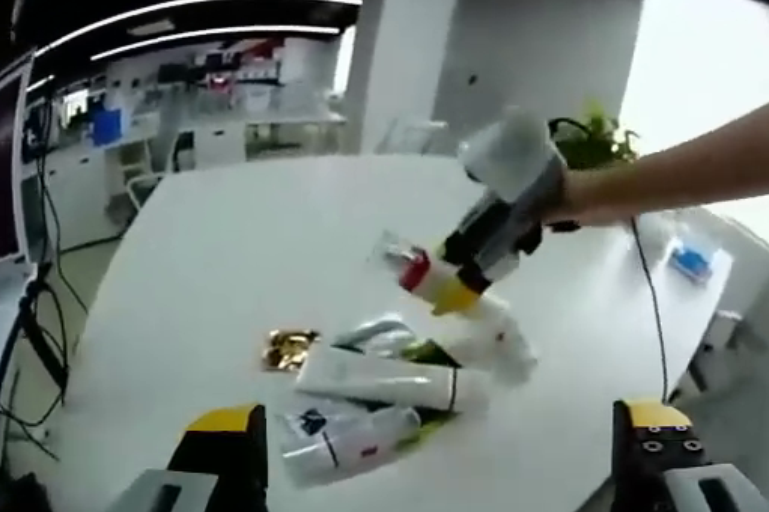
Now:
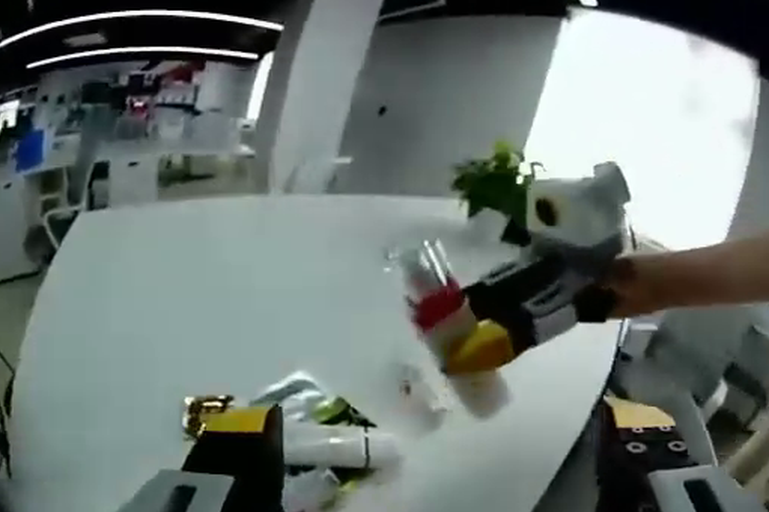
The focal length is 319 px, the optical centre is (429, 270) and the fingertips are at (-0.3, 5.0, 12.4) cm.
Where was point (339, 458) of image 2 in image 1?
[423, 398]
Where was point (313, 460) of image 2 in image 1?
[394, 397]
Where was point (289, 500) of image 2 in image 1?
[361, 437]
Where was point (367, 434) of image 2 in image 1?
[455, 377]
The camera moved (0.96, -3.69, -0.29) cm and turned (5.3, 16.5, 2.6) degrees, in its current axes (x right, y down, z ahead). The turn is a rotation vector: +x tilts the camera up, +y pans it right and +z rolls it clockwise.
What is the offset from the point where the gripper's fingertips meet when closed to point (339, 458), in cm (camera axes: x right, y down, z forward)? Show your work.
Same point in image 1: (423, 398)
Lens distortion: too large to triangulate
Depth by eye ≈ 26.0 cm
Right of the camera ≈ -8.7 cm
Down from the camera ≈ 18.1 cm
From the fingertips = (right, down, depth) - fingertips = (-8.7, 18.1, 26.0) - (-0.3, 5.0, 12.4) = (-8.4, 13.1, 13.6) cm
Is that point where the fingertips would close? no
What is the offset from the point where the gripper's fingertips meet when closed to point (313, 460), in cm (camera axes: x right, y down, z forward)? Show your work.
Same point in image 1: (394, 397)
Lens distortion: too large to triangulate
Depth by eye ≈ 25.3 cm
Right of the camera ≈ -11.1 cm
Down from the camera ≈ 18.2 cm
From the fingertips = (right, down, depth) - fingertips = (-11.1, 18.2, 25.3) - (-0.3, 5.0, 12.4) = (-10.8, 13.2, 12.9) cm
Is that point where the fingertips would close? no
